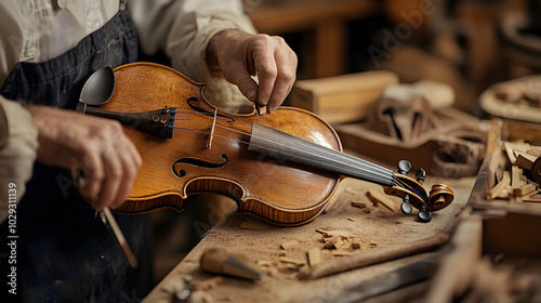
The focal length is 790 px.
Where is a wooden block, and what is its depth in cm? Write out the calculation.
Pixel: (341, 94)
Endpoints: (290, 103), (397, 82)
Size in pixels = √((397 − 290)² + (103 − 82)²) = 109 px
True size ≈ 19.0 cm
Depth = focal length × true size / size in pixels = 790 × 19.0 / 109 = 137.7 cm
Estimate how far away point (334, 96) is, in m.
1.351
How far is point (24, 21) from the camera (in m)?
0.943
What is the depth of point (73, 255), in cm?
103.3
